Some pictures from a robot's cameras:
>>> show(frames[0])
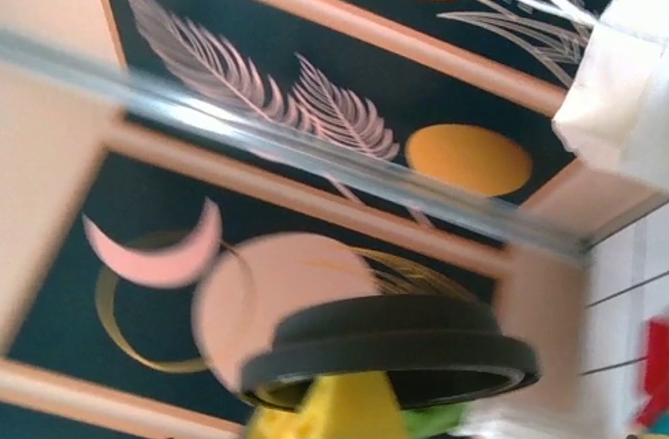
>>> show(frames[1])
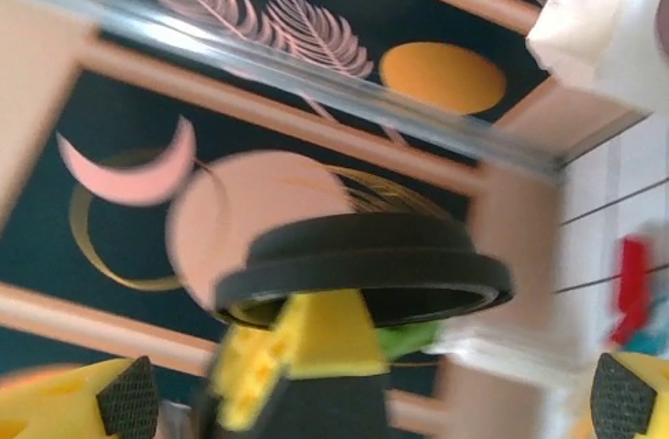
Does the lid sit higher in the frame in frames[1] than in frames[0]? yes
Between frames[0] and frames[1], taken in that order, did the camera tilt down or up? down
